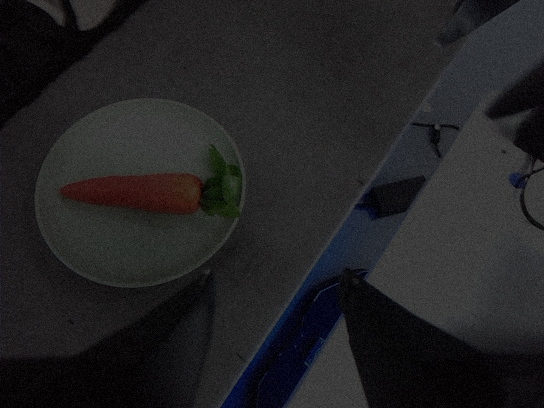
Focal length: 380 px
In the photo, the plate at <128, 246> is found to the left of the gripper.
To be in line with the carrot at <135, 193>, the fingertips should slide 13.7 cm to the left.
